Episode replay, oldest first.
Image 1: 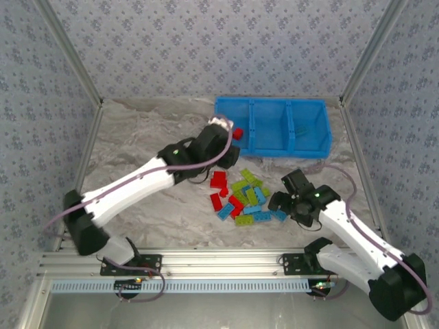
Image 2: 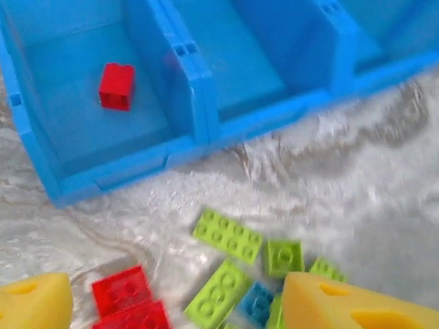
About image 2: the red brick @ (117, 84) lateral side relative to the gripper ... Left.
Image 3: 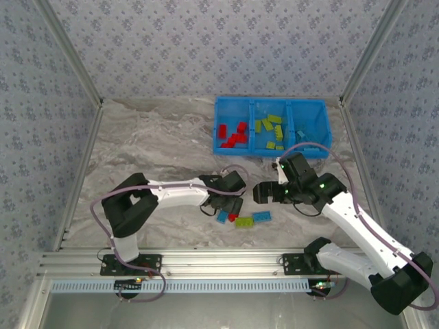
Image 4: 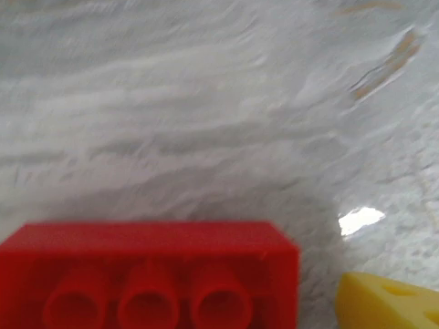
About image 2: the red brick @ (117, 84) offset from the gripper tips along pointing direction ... 31.0 cm.
